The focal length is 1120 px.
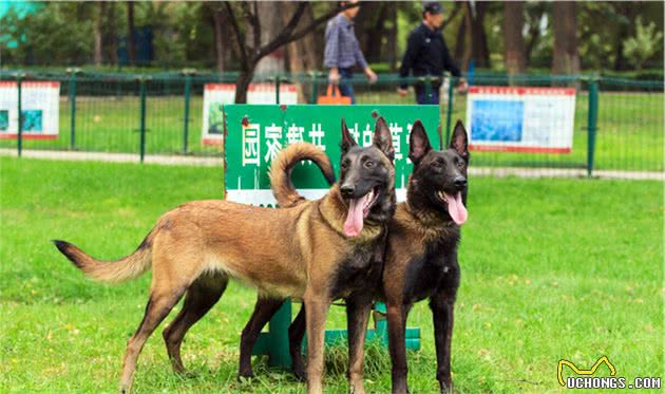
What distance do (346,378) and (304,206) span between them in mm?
1055

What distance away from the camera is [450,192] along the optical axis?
618 centimetres

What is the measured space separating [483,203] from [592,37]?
51.2 metres

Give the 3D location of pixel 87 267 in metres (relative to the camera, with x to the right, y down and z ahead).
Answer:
(-1.51, 0.44, 6.93)

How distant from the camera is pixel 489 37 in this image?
73375 millimetres

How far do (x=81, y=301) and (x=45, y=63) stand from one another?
41.7m

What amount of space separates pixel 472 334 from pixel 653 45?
174 ft

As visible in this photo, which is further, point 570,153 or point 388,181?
point 570,153

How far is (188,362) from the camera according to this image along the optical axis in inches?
295

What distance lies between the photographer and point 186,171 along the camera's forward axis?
1722 centimetres

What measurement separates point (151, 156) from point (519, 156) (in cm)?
624

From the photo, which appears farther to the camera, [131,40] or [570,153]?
[131,40]

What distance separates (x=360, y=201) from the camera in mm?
6098

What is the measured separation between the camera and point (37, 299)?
33.0 feet

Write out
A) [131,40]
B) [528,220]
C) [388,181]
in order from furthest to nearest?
[131,40] > [528,220] > [388,181]

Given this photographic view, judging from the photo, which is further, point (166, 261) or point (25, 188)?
point (25, 188)

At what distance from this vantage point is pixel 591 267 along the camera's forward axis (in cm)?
1127

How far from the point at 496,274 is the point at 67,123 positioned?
11.2m

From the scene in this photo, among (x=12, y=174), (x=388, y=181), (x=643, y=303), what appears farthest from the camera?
(x=12, y=174)

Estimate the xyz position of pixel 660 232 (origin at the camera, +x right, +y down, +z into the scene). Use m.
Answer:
(3.88, 0.42, 13.28)

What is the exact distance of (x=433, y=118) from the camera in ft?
24.2

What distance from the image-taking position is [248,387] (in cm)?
684

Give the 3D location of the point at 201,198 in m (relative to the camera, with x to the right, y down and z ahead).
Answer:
(-1.81, 0.01, 15.43)
